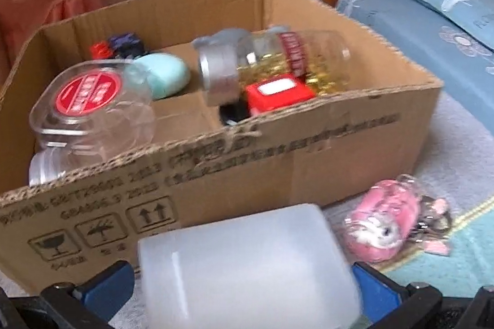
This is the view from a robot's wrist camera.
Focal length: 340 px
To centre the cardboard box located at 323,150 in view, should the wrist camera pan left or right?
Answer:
right
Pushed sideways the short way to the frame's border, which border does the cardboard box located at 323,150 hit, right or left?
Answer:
right
